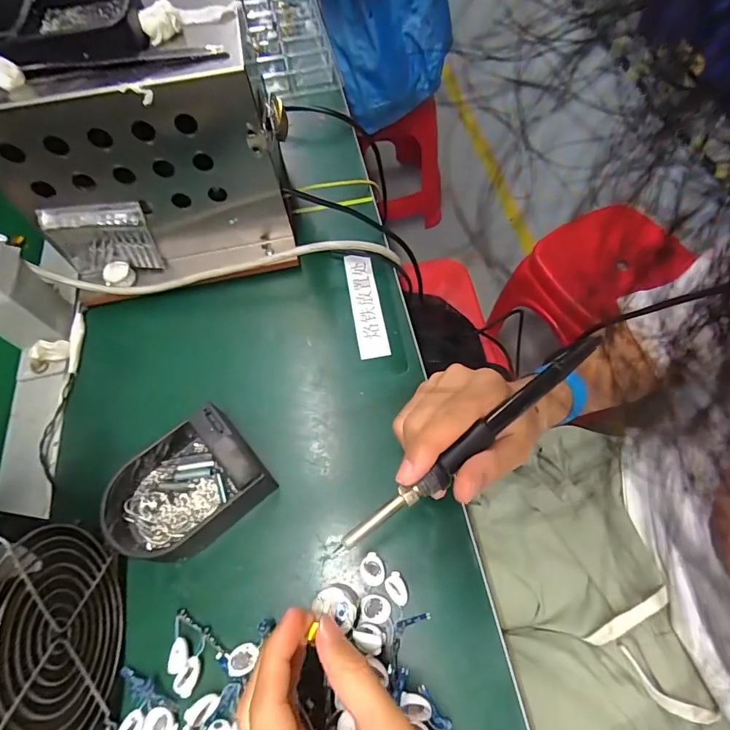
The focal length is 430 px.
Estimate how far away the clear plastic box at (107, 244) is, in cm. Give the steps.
Edge pixels: (36, 212), (164, 268)
Physical span ~ 11.9 cm
Span in pixels = sqrt((164 - 36)**2 + (268 - 212)**2) = 140 px
Distance from the camera = focal length * physical span / span in pixels = 430 * 11.9 / 140 = 36.5 cm
